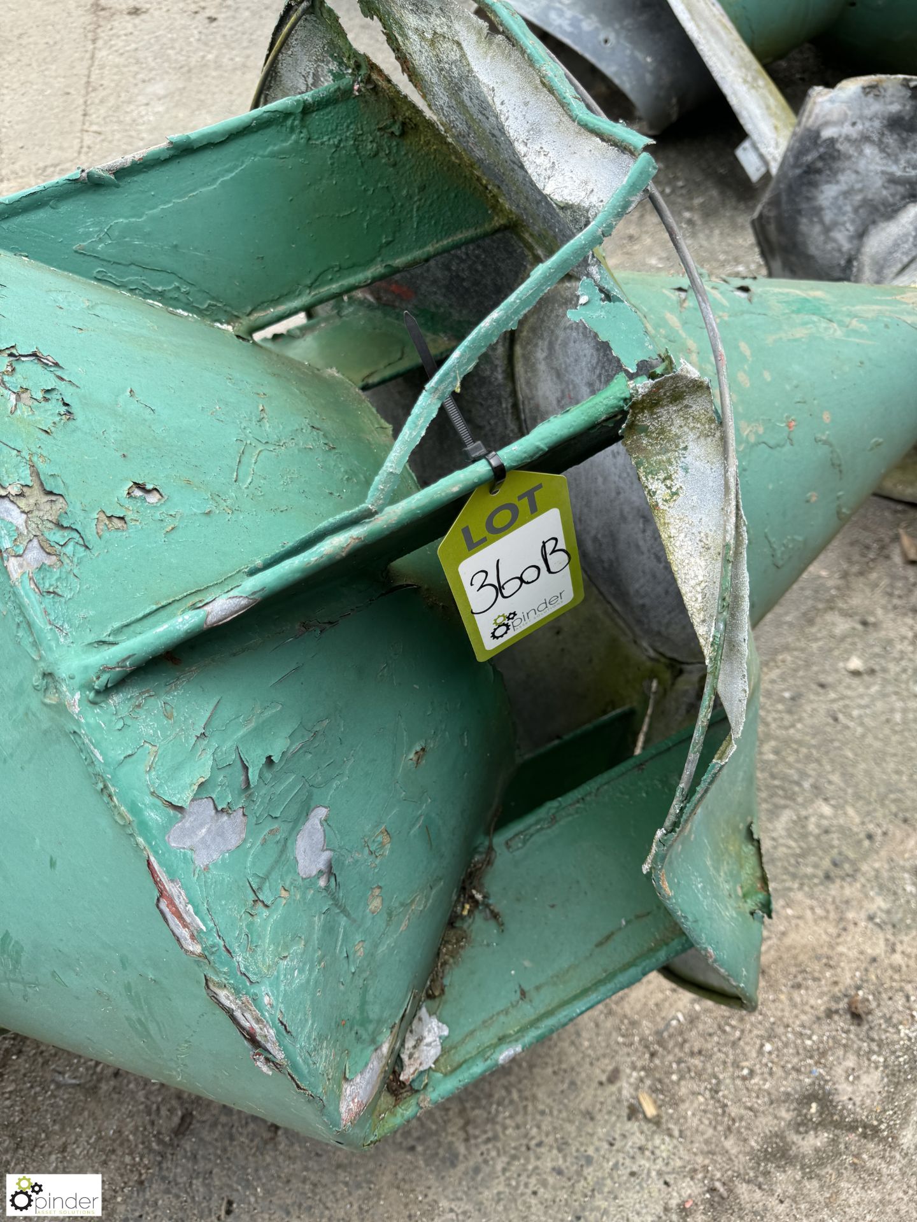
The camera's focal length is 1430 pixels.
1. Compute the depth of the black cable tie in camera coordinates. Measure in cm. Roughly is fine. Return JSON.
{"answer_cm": 86}
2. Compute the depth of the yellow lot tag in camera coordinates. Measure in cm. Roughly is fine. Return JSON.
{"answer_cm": 85}
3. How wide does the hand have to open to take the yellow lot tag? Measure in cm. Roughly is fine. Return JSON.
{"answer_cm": 8}
